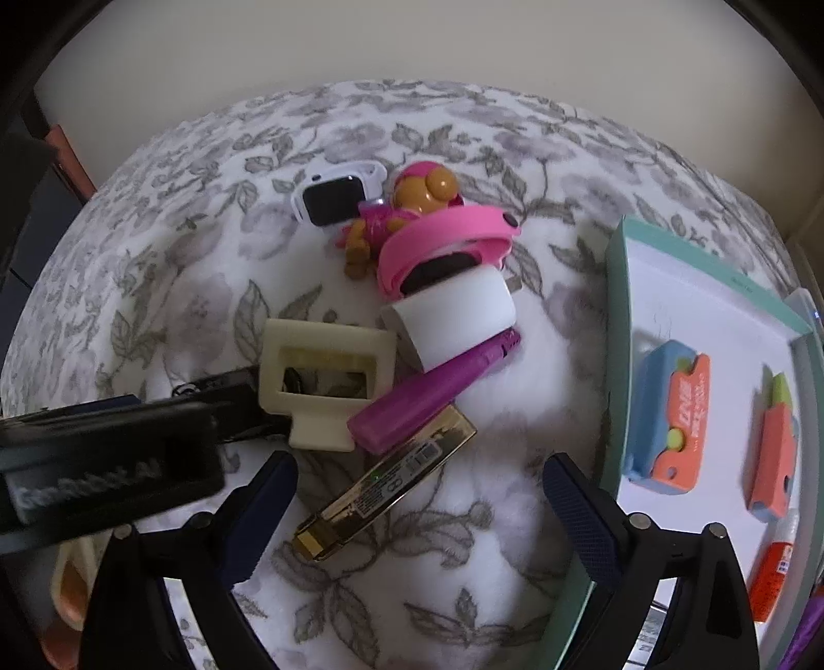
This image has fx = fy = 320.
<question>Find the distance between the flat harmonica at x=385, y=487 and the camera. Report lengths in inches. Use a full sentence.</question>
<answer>The z-distance from the camera to the flat harmonica at x=385, y=487 is 4.1 inches.</answer>
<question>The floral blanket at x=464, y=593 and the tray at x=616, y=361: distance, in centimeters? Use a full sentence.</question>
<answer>distance from the floral blanket at x=464, y=593 to the tray at x=616, y=361 is roughly 11.6 centimeters</answer>
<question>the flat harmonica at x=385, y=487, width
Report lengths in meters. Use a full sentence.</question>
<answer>The flat harmonica at x=385, y=487 measures 0.014 meters across.</answer>
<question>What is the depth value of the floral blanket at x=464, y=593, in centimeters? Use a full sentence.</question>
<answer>The z-distance from the camera to the floral blanket at x=464, y=593 is 10.2 centimeters.</answer>
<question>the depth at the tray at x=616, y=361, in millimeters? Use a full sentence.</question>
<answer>From the viewpoint of this photo, the tray at x=616, y=361 is 120 millimeters away.</answer>
